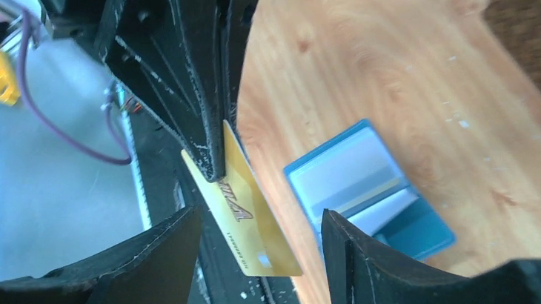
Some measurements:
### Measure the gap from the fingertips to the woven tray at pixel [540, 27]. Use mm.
261 millimetres.

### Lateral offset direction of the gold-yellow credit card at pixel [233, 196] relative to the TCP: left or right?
Left.

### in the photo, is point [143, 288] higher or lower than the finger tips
Lower.

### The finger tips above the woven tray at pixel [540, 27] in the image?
No.

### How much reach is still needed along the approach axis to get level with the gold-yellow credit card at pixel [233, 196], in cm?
1.7 centimetres.

